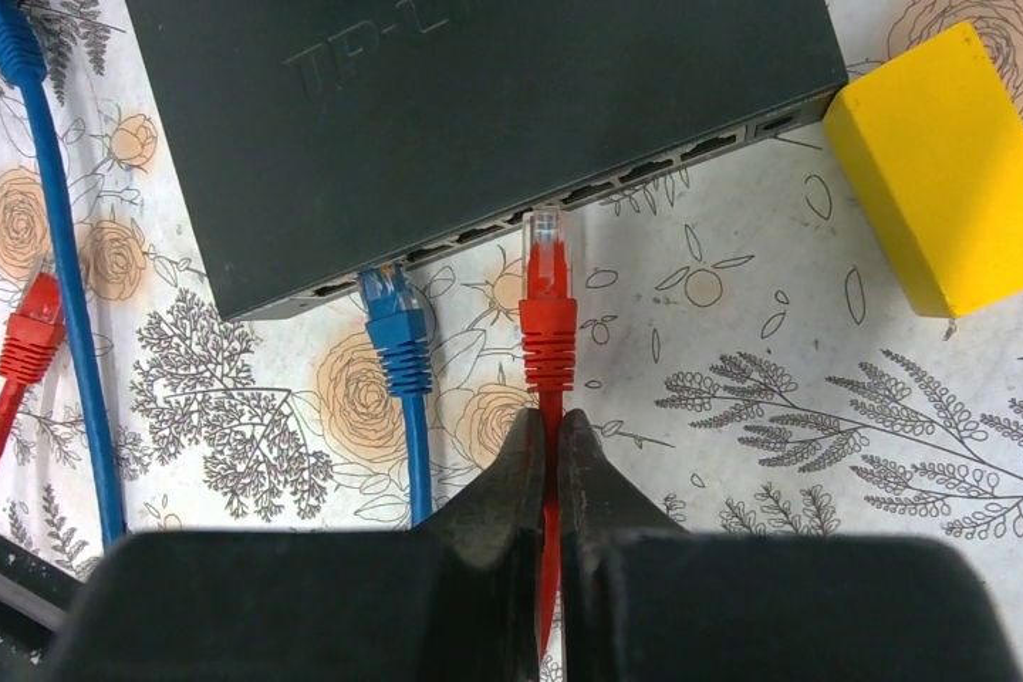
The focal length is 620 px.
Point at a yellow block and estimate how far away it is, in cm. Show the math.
Pixel: (966, 212)
Edges: (892, 62), (1009, 294)
Span in pixels = √((1009 − 892)² + (294 − 62)²) = 260 px
True span ≈ 4.9 cm
Distance from the camera = focal length × true span ÷ span in pixels = 620 × 4.9 ÷ 260 = 11.7 cm
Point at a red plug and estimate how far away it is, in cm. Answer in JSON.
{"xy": [34, 337], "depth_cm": 19.8}
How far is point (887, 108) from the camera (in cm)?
11.7
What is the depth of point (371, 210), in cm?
14.4
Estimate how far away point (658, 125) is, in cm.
12.8
